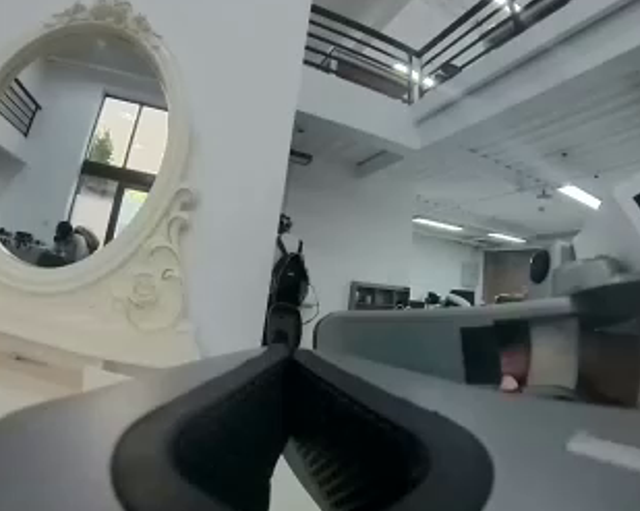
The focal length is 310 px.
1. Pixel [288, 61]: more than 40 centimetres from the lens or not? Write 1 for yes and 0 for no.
1
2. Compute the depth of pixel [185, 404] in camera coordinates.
7.0 centimetres
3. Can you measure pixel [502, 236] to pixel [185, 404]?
583.2 centimetres
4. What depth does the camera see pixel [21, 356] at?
45.8 centimetres
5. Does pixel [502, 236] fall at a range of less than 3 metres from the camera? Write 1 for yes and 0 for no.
0
